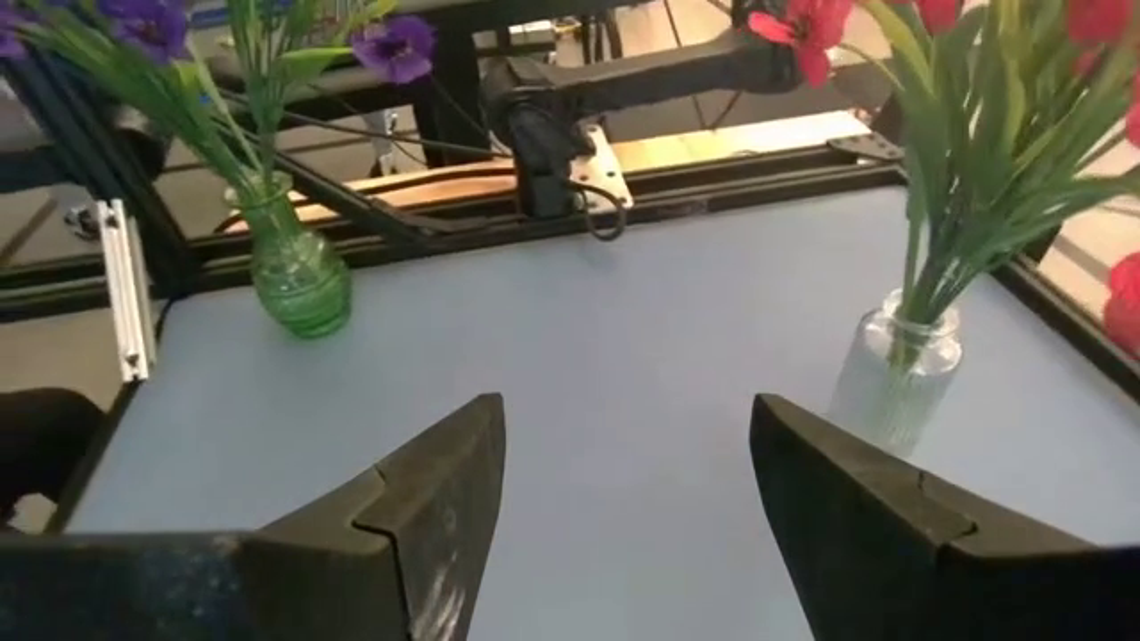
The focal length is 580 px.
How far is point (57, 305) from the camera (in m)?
0.538
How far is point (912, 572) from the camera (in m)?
0.062
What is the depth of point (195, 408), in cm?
44.5
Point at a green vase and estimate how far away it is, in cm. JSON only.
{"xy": [303, 278], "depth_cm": 45.6}
